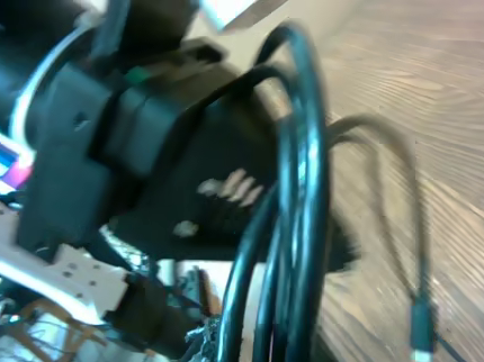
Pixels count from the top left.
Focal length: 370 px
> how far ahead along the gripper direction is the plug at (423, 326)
0.189 m along the approach axis.
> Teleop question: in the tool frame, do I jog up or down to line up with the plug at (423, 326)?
The gripper should go down.
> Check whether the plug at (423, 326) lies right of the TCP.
Yes.
